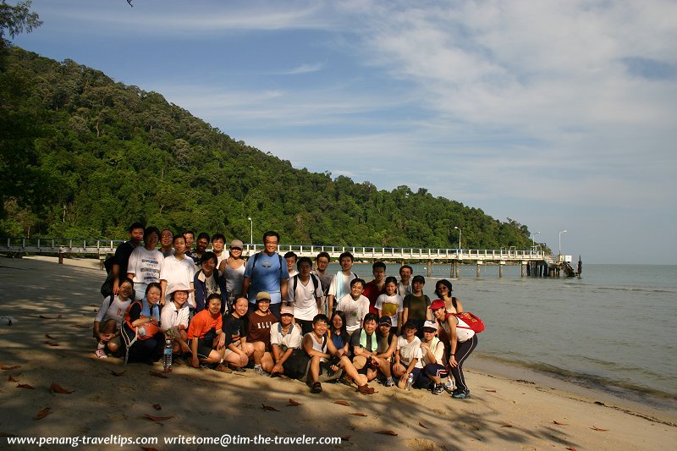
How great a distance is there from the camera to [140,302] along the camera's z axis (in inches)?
241

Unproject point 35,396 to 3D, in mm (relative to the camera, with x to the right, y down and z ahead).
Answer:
(-2616, 1478, 4465)

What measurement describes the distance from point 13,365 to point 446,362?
198 inches

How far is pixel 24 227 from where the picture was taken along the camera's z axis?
4344cm

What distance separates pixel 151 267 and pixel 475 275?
70.0 meters

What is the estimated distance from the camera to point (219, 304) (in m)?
6.34

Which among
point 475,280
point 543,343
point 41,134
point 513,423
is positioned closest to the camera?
point 513,423

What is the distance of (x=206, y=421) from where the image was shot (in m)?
4.54

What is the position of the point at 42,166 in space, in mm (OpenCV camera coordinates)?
(-27641, -5536, 48250)

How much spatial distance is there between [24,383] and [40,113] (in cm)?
1722

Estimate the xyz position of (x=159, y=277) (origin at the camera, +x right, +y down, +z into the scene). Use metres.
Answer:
(-2.28, 0.67, 6.58)

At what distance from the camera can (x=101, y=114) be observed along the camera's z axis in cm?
7369

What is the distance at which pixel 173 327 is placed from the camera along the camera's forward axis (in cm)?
606

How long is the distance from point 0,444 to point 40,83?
83.3 m

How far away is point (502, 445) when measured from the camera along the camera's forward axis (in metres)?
5.22

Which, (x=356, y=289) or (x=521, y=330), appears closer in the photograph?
(x=356, y=289)

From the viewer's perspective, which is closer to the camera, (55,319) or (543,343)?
(55,319)

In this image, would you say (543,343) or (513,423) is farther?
(543,343)

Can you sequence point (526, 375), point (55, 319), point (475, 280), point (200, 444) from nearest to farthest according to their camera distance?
point (200, 444) → point (55, 319) → point (526, 375) → point (475, 280)

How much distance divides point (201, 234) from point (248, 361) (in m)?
2.22

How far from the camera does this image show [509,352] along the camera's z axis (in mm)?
13281

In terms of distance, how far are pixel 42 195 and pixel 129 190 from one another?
39744 mm

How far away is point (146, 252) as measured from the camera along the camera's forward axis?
6.56 m
